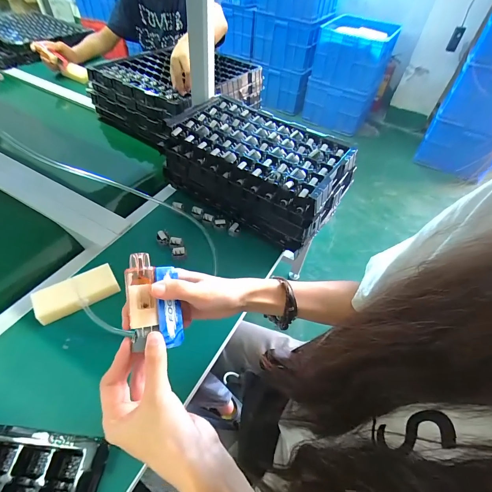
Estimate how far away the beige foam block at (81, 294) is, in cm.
47.5
